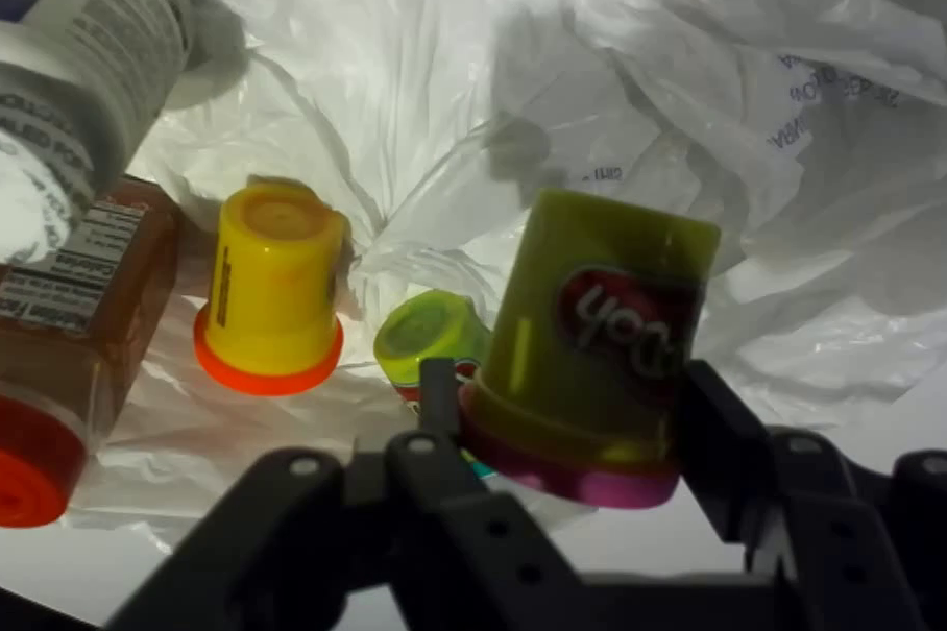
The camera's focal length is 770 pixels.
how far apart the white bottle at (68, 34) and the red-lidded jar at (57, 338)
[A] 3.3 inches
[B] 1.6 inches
A
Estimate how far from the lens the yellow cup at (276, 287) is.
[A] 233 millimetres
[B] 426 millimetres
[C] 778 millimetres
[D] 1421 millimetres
A
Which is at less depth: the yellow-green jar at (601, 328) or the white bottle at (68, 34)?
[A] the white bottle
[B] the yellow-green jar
B
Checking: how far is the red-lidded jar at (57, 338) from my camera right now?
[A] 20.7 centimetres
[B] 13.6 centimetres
A
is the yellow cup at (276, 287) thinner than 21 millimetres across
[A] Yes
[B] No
B
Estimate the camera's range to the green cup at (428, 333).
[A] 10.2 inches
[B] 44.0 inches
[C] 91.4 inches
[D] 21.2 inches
A
